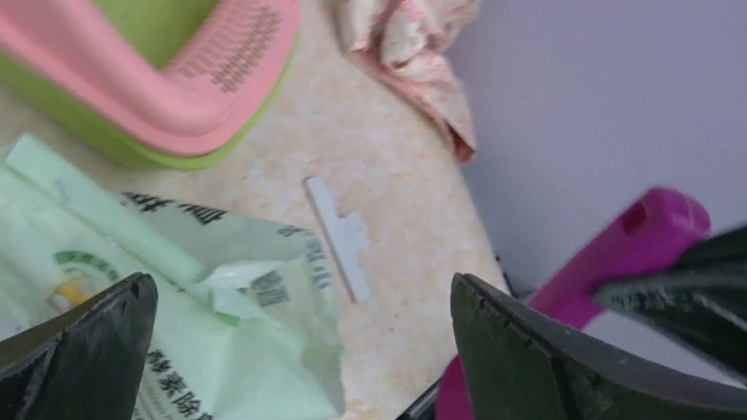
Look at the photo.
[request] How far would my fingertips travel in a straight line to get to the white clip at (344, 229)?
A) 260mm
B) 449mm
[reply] B
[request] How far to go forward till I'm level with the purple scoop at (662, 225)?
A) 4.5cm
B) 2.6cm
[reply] A
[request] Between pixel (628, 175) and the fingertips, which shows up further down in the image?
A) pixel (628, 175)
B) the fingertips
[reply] B
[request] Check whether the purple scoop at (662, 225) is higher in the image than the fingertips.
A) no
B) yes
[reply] B
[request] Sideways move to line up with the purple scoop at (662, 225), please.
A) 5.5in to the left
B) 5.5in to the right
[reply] B
